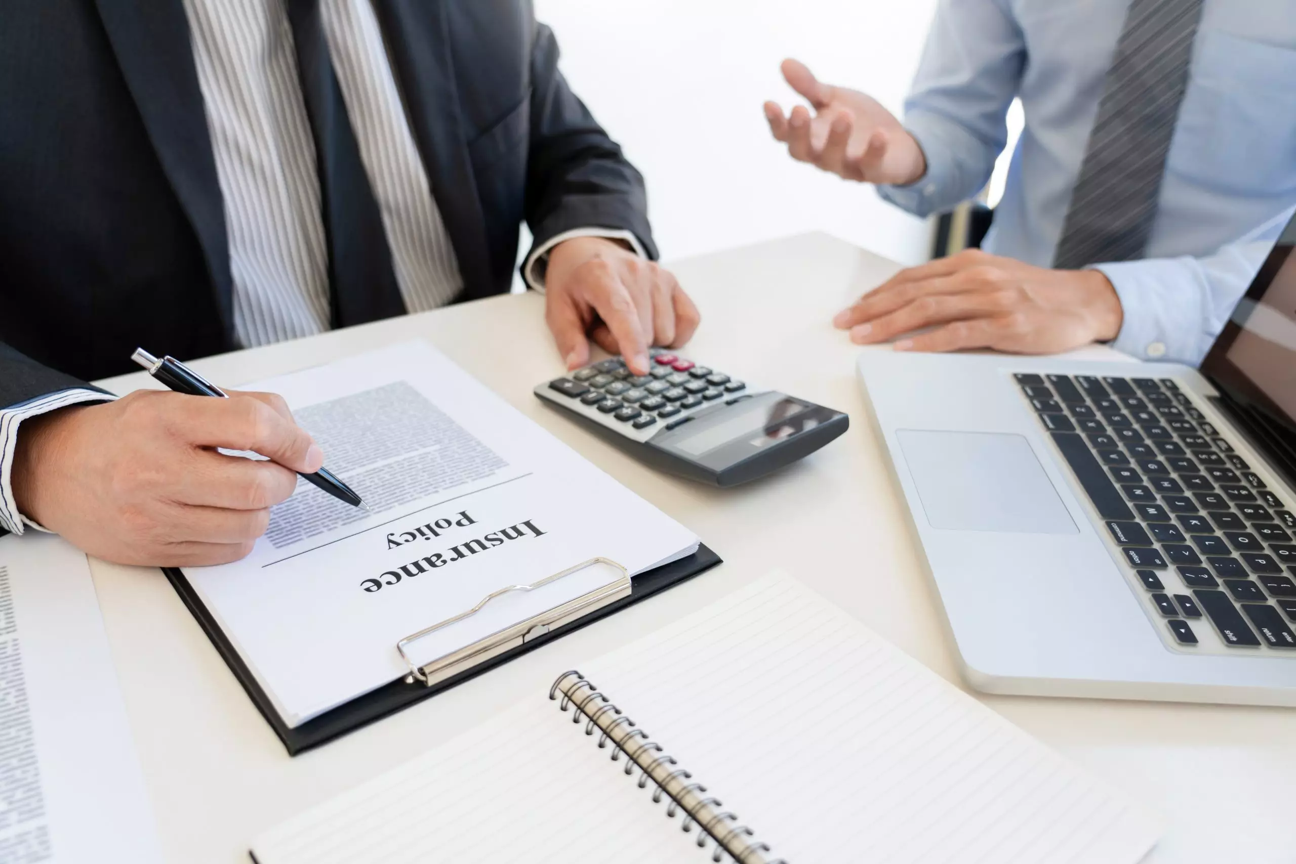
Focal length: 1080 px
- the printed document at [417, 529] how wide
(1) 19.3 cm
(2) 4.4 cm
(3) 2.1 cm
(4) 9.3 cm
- (1) 19.3 cm
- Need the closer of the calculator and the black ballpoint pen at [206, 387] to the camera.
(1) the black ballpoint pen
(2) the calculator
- (1) the black ballpoint pen
